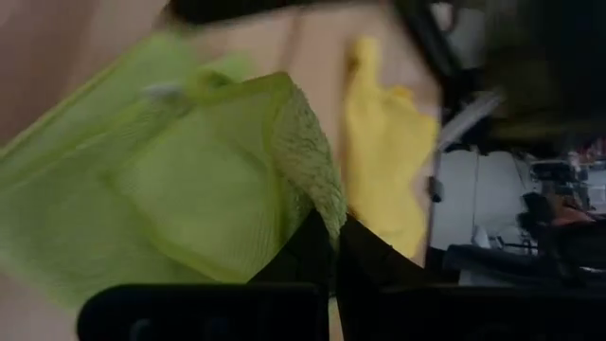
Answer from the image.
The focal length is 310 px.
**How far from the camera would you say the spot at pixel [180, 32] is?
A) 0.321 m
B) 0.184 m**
B

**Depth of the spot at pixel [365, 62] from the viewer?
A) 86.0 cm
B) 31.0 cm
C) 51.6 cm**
B

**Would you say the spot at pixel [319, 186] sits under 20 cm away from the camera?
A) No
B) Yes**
B

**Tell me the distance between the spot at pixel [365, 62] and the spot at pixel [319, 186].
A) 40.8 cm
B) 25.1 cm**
B

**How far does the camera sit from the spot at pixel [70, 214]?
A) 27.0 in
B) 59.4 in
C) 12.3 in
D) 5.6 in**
D

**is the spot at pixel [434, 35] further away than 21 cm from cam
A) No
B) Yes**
B

